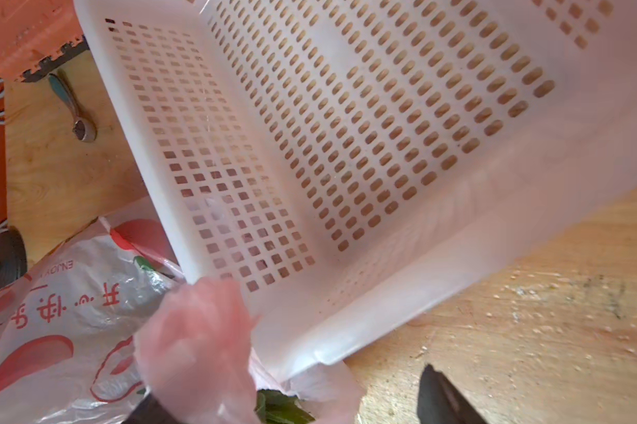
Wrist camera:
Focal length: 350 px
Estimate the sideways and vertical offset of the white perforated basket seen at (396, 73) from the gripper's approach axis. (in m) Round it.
0.06 metres right, then 0.05 metres up

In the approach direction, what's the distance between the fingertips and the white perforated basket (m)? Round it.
0.20 metres

